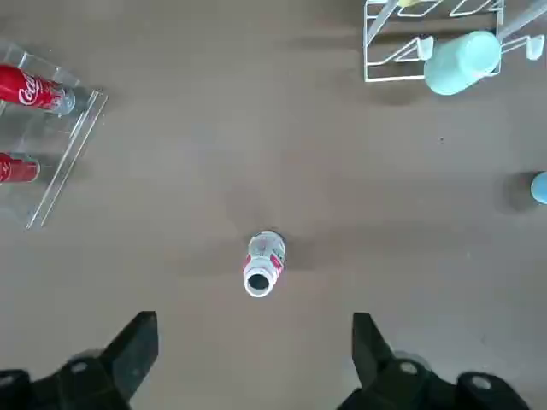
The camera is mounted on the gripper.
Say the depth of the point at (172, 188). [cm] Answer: Close to 62.1cm.
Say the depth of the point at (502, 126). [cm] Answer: Close to 58.8cm.
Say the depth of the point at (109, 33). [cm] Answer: Close to 58.6cm.
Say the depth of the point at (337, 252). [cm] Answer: Close to 62.9cm.
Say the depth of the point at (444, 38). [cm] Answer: Close to 57.0cm.
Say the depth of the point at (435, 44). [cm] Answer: Close to 57.2cm.
